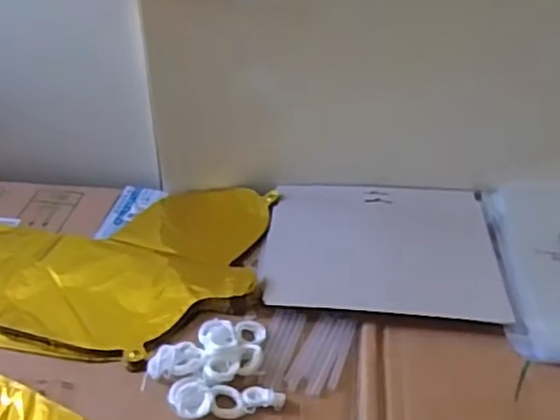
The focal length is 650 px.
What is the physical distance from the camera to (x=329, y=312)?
1.848 feet

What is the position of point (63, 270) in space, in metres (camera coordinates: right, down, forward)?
(-0.203, 0.057, 0.599)

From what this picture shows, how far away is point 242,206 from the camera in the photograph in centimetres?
67.1

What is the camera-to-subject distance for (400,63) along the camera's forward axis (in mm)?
706

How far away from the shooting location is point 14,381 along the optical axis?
0.494 metres

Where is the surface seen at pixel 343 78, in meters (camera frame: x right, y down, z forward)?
(0.067, -0.142, 0.712)

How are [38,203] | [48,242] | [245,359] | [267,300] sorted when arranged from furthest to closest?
[38,203] → [48,242] → [267,300] → [245,359]

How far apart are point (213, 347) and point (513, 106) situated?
1.349 ft

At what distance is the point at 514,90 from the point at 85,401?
51.2 cm

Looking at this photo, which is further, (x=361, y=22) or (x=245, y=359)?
(x=361, y=22)

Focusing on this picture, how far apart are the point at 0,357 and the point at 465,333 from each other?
37.4 cm

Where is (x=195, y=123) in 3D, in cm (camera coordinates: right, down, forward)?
(-8.9, -9.2, 68.2)

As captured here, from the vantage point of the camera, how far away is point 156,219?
67.7 cm

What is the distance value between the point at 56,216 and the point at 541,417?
482 millimetres

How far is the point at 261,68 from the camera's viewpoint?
68.9 cm

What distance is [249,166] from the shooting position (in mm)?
728

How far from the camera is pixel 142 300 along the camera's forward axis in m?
0.558

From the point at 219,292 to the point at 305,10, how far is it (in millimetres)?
304

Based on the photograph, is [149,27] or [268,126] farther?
[268,126]

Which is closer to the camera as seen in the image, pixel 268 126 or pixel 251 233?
pixel 251 233

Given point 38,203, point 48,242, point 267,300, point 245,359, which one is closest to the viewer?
point 245,359

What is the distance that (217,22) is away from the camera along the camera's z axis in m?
0.644

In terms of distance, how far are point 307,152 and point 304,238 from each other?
0.146 meters
